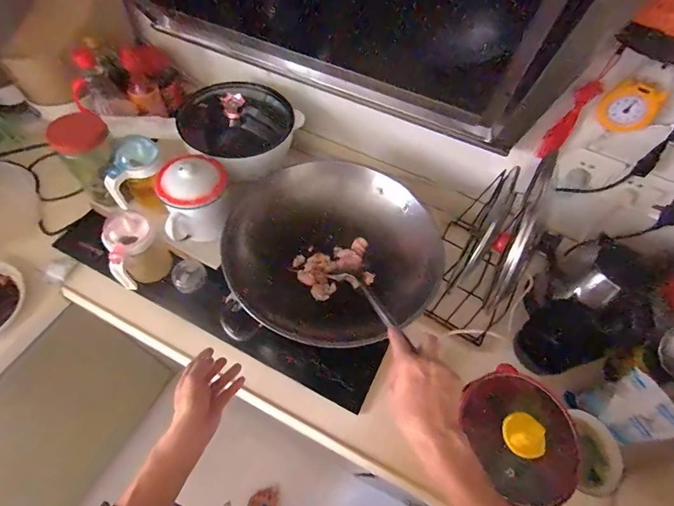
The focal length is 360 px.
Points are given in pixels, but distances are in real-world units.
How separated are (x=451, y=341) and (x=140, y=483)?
52.3 cm

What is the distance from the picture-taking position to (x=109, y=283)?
0.745m

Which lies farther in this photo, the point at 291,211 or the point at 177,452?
the point at 291,211

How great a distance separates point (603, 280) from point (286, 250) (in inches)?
22.15

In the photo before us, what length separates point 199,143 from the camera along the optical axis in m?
0.761

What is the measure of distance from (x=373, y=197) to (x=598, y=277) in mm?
419

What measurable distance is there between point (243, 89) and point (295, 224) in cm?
29.5

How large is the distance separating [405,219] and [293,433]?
2.678 ft

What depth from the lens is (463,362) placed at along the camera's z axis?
26.56 inches

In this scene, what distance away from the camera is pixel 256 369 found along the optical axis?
72.4 cm

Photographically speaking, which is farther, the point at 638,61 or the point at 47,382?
the point at 47,382

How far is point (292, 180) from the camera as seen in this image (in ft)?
2.235

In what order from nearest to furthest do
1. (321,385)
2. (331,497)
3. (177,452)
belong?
(177,452)
(321,385)
(331,497)

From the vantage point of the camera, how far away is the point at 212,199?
0.635 metres

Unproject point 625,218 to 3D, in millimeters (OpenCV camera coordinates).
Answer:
(507, -61, 641)

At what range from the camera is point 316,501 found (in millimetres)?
1113

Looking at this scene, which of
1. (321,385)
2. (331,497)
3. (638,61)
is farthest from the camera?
(331,497)

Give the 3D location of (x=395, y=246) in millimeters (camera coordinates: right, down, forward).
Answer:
(114, -13, 705)

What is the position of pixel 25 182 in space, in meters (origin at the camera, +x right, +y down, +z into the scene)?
(-0.649, -0.146, 0.759)

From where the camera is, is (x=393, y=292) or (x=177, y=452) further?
(x=393, y=292)

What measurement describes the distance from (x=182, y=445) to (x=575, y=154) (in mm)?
742

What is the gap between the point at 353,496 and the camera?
113.6 centimetres

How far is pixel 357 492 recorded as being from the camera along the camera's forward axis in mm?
1143
